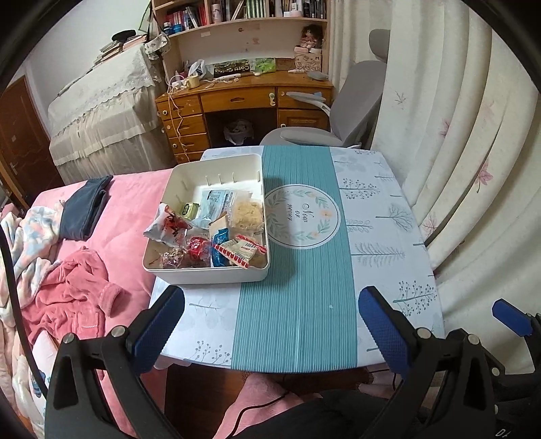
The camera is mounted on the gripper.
In camera coordinates, the spot at pixel (x=418, y=202) has a depth of 46.6 cm.
Between the spot at pixel (x=126, y=201) and the spot at pixel (x=130, y=171), the more distant from the lens is the spot at pixel (x=130, y=171).
The spot at pixel (x=285, y=209) appears at a camera distance of 51.8 cm.
Measured from the camera, the spot at pixel (x=431, y=119) is 34.5 cm away.
The 3D distance between the spot at pixel (x=173, y=384) and the spot at pixel (x=285, y=209) comes to 104.2 cm.
Given the spot at pixel (x=339, y=295) and the spot at pixel (x=173, y=384), the farther one from the lens is the spot at pixel (x=173, y=384).
